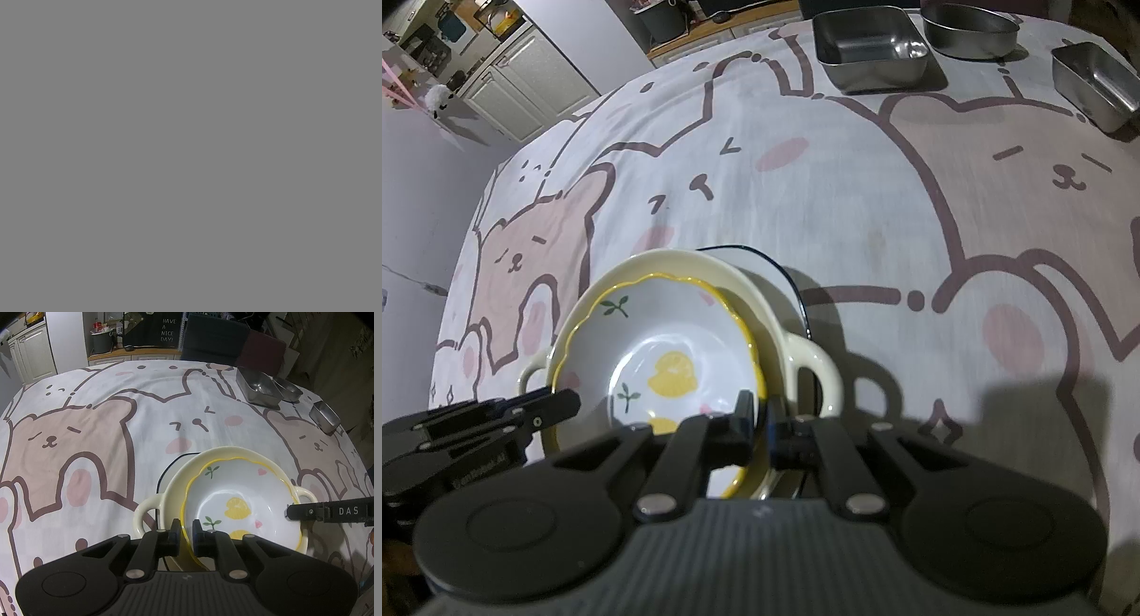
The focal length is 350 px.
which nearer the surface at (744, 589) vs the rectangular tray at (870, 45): the surface at (744, 589)
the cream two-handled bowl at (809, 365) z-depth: 5.7 inches
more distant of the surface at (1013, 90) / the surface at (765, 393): the surface at (1013, 90)
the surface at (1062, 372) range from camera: 6.5 inches
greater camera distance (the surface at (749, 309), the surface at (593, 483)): the surface at (749, 309)
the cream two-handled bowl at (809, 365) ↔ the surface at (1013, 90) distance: 14.2 inches
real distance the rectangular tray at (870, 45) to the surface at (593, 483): 18.2 inches
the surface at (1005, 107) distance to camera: 9.0 inches
